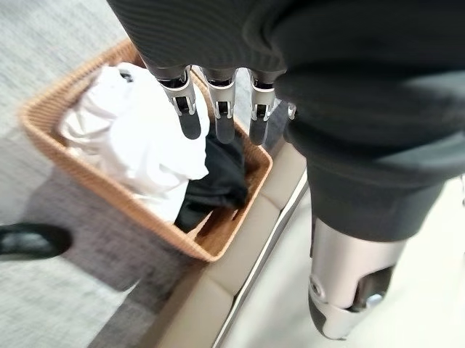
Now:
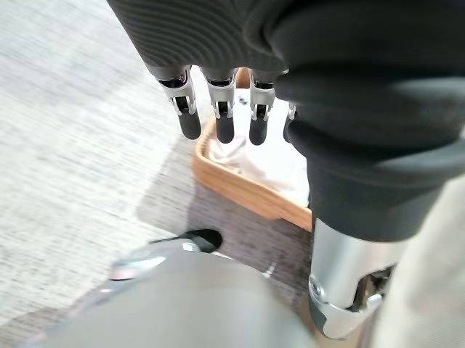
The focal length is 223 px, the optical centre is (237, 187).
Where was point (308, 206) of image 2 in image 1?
[176, 221]
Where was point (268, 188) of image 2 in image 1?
[120, 187]
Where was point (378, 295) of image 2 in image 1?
on the gripper
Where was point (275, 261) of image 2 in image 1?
[140, 279]
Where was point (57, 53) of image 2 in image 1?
out of view
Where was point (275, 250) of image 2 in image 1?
[144, 265]
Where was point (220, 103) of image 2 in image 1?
on the gripper
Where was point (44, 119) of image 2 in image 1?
out of view
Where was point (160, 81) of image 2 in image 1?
on the gripper
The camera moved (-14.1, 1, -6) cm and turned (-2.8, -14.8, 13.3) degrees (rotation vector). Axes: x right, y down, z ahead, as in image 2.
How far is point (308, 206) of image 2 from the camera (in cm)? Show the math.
Same point in image 1: (176, 221)
Lens distortion: small
Corrected for the turn = (176, 221) rotated by (2.8, 14.8, -13.3) degrees = (243, 215)
Parallax in x = 243 - 308 = -65 px
Pixels from centre = 243 - 237 = 6 px
Depth = (focal length * move right - pixels from centre * move ahead) / parallax = (223 * (-14.1) - 6 * (-6)) / (-65) = (-3144.3 - (-36)) / (-65) = -3108.3 / (-65) = 47.8 cm
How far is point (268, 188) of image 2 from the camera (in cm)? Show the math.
Same point in image 1: (120, 187)
Lens distortion: small
Corrected for the turn = (120, 187) rotated by (2.8, 14.8, -13.3) degrees = (187, 195)
Parallax in x = 187 - 268 = -81 px
Pixels from centre = 187 - 237 = -50 px
Depth = (focal length * move right - pixels from centre * move ahead) / parallax = (223 * (-14.1) - (-50) * (-6)) / (-81) = (-3144.3 - 300) / (-81) = -3444.3 / (-81) = 42.5 cm
